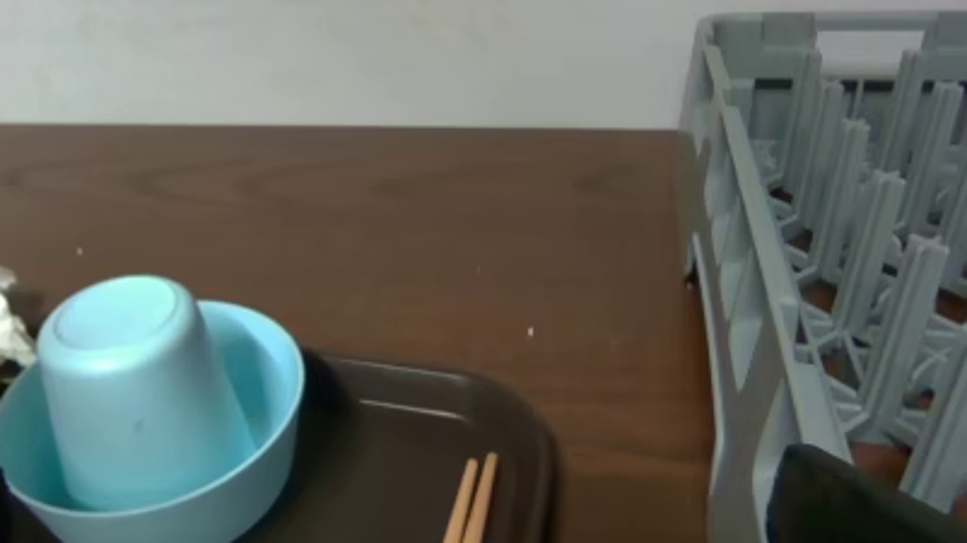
the pale blue-white cup seen at (150, 430)_width: 2.4 inches
distance from camera to the pale blue-white cup seen at (150, 430): 10.5 inches
